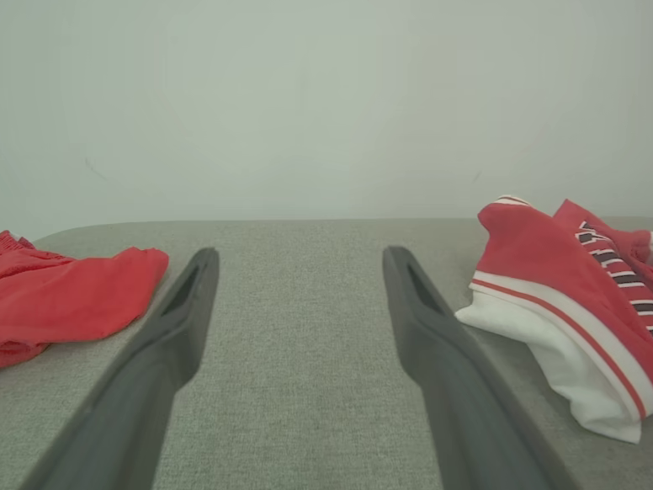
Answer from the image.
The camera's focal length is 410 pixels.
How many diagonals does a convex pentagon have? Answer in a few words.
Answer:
Five diagonals
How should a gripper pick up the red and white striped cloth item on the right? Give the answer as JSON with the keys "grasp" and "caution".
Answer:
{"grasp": "pinch a raised fold of the fabric between the fingers", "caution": "lift slowly, as the soft cloth will sag and change shape"}
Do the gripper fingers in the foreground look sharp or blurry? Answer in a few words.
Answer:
Somewhat blurry
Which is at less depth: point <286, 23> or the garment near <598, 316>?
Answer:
the garment near <598, 316>
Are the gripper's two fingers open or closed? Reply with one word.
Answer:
Open
